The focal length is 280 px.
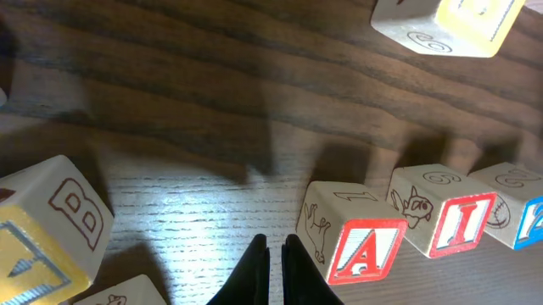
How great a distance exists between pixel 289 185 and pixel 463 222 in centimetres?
7.4

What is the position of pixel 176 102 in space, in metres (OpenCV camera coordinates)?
(-0.032, -0.016, 0.091)

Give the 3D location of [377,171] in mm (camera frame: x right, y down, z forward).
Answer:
(49, 9, 129)

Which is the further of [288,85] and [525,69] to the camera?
[525,69]

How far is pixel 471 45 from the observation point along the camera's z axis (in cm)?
8.4

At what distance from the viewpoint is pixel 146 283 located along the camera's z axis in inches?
4.22

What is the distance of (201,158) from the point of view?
0.100 meters

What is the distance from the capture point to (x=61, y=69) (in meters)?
0.078

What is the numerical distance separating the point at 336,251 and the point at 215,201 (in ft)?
0.161

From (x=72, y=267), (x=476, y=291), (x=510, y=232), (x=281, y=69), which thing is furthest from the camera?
(x=476, y=291)

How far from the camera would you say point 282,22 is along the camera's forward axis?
0.092 metres

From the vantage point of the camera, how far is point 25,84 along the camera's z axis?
0.251ft

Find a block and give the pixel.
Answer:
[356, 246]

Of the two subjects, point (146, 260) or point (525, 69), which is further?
point (525, 69)

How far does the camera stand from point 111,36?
79 millimetres

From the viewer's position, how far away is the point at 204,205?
107mm

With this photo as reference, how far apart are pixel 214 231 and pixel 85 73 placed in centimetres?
7.2

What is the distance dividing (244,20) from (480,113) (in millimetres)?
125
